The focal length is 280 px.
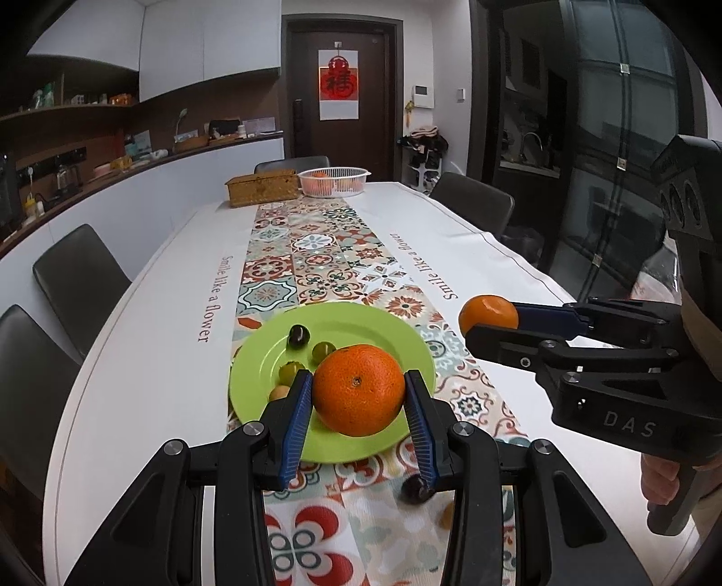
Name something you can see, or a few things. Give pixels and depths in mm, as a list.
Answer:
- green plate [361,322]: 354 mm

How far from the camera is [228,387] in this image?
28.5 centimetres

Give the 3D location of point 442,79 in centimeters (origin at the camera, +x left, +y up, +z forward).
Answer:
(-68.7, 183.7, 160.3)

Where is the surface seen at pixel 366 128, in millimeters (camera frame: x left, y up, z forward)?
(-76, 1547, 2055)

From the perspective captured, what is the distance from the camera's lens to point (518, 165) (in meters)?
1.793

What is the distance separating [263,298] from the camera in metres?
0.429

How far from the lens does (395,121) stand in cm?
193.7

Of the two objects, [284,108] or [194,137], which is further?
[284,108]

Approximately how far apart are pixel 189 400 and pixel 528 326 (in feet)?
1.098

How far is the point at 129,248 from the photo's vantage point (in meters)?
1.029

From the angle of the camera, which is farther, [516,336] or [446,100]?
[446,100]

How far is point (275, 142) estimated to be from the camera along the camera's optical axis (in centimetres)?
157.8

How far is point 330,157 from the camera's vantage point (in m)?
2.137

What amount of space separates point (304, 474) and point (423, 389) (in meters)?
0.172

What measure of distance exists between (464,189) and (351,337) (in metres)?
0.684

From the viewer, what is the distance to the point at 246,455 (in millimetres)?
65

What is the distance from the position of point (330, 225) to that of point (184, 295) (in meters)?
0.396

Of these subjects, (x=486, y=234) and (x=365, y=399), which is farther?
(x=486, y=234)
